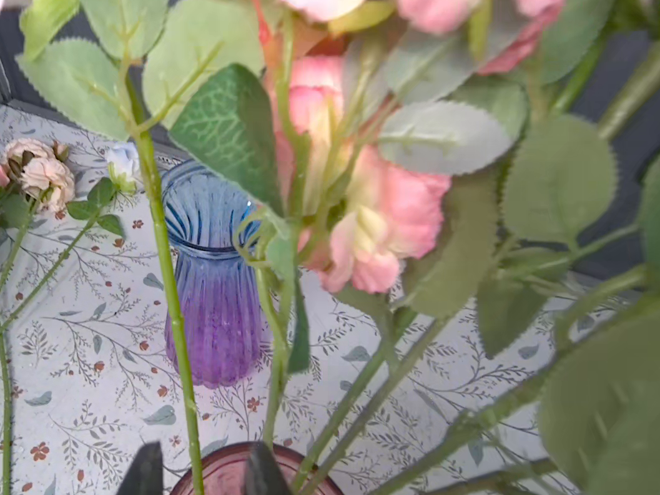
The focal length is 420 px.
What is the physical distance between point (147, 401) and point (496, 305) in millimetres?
370

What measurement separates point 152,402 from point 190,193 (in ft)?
0.73

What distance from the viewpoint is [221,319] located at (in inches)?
14.29

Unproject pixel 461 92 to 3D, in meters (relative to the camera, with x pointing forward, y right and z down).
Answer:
(0.134, 0.035, -0.042)

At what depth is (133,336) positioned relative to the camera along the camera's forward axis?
45.1 centimetres

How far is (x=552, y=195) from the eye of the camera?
0.444ft

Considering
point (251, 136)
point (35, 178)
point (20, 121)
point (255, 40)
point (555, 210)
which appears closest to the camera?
point (251, 136)

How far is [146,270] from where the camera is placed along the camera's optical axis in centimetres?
50.8

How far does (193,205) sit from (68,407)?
0.816ft

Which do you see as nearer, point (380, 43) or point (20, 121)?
point (380, 43)

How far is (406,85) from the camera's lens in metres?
0.12

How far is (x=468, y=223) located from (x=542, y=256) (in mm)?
28

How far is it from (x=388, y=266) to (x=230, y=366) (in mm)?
310

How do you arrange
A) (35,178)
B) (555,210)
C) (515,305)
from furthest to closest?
(35,178), (515,305), (555,210)

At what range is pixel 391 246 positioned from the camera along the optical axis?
0.473 ft

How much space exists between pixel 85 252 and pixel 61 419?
21.0 cm

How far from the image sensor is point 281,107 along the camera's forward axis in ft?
0.40

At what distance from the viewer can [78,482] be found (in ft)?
1.16

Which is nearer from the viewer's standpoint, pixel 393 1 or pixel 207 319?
pixel 393 1

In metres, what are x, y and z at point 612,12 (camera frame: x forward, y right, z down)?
(0.149, 0.078, -0.065)

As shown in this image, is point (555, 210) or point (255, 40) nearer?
point (255, 40)

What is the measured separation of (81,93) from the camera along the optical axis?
0.13m

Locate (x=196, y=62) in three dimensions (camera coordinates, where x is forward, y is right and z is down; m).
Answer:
(0.119, -0.040, -0.052)
